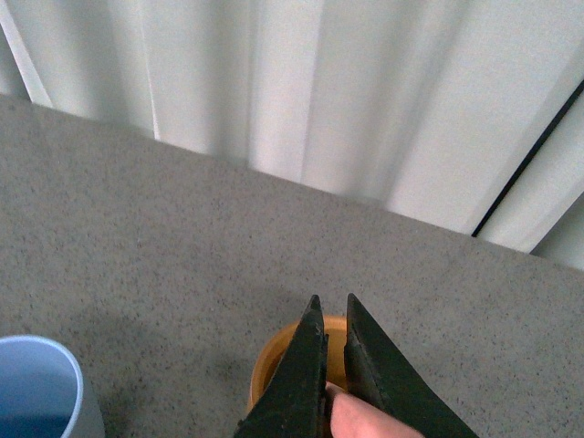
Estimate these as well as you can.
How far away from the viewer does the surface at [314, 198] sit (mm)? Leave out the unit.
465

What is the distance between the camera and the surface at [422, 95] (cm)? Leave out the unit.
38.5

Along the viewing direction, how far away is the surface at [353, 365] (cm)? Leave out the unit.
7.2

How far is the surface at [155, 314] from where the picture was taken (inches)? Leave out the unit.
12.6

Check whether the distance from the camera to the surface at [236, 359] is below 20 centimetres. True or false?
false

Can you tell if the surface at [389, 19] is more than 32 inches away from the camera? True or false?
false

